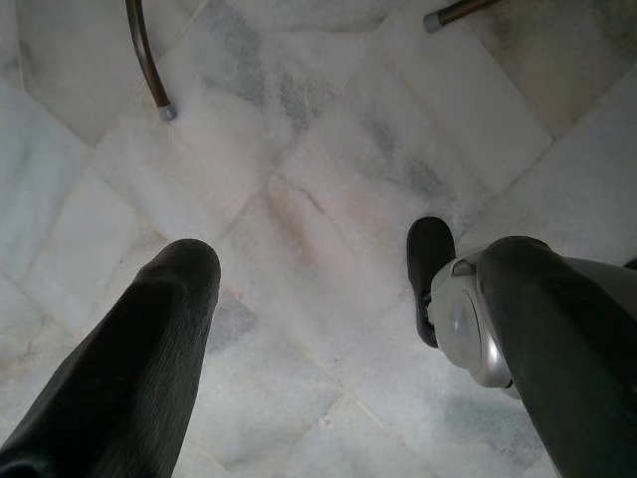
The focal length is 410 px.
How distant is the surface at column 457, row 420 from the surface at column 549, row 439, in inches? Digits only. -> 23.7
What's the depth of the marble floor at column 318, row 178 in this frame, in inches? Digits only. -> 24.3
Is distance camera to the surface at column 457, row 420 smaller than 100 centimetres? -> Yes.
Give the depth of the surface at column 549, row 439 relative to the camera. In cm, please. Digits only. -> 7.5
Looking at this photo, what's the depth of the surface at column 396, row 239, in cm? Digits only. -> 60.5
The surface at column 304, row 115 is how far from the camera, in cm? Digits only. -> 61.3
